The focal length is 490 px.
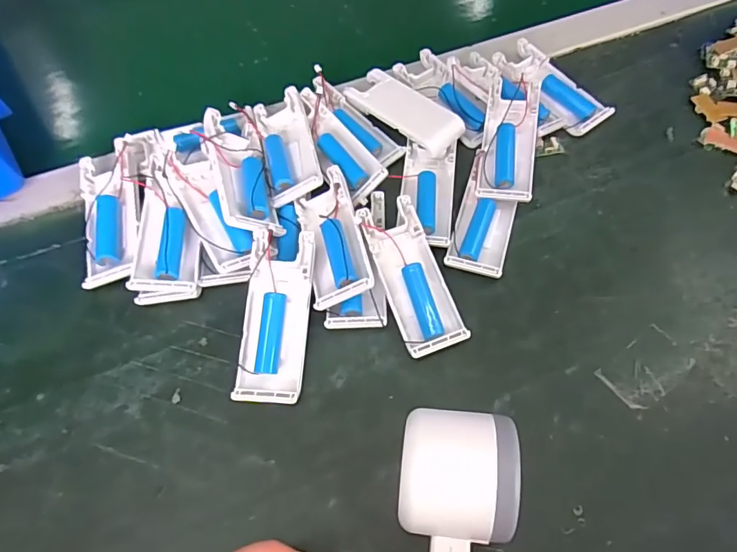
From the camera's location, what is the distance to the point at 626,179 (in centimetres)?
36.4

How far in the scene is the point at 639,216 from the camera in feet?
1.140

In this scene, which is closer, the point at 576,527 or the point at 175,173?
the point at 576,527

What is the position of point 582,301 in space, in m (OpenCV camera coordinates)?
(0.143, 0.017, 0.318)

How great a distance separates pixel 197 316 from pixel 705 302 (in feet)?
1.098

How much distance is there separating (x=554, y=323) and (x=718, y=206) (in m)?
0.164

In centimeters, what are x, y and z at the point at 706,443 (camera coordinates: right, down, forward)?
(19.5, 9.6, 27.1)

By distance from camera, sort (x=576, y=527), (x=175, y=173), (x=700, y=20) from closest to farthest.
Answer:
(x=576, y=527)
(x=175, y=173)
(x=700, y=20)

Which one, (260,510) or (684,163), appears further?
(684,163)

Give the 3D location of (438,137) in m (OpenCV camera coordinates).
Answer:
(0.054, -0.105, 0.368)

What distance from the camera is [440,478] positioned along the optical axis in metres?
0.224

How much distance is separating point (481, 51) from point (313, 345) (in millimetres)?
297

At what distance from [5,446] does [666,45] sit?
1.921 ft

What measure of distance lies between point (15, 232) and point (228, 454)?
0.232 metres

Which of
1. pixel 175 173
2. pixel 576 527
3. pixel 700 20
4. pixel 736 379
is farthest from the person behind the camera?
pixel 700 20

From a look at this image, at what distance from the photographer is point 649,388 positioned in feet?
0.945

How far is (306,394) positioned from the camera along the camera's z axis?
30.1cm

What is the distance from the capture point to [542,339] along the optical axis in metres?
0.308

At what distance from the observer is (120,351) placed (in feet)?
1.051

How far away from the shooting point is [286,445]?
0.948ft

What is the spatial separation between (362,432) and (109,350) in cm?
16.8

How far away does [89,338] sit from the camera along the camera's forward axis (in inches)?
12.79

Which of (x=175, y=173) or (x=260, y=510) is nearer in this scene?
(x=260, y=510)
